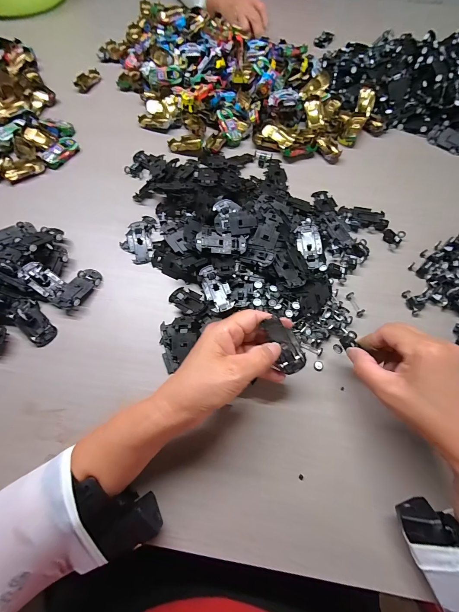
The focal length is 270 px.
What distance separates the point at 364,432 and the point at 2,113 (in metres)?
0.75

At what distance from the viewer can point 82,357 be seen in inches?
12.81

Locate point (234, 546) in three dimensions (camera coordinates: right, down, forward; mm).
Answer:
(4, 233, 258)

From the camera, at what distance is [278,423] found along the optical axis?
29.8 cm

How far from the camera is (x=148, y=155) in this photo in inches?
18.19

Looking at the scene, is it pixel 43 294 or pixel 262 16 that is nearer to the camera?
pixel 43 294

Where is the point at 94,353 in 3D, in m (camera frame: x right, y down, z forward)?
(-0.166, 0.058, 0.327)

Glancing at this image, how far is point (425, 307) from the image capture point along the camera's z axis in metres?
0.36

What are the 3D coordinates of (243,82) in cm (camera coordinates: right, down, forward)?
(2.6, -40.3, 48.2)

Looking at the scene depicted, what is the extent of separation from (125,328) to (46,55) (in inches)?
26.42

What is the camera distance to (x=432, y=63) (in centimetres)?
48.1

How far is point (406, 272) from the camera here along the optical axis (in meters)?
0.37

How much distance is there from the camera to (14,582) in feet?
0.66

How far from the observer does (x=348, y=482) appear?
0.908 feet

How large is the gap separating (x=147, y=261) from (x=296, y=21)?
4.298ft

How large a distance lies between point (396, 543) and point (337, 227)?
36.1 cm

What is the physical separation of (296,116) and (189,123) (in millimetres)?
197

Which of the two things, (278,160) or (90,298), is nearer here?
(90,298)

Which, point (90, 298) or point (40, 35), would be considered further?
point (40, 35)

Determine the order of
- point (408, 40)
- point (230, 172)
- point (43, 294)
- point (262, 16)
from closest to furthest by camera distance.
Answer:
point (43, 294) < point (230, 172) < point (408, 40) < point (262, 16)

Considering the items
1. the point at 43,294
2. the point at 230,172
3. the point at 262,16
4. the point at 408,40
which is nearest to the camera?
the point at 43,294

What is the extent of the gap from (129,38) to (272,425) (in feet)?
2.80

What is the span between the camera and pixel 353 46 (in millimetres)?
552
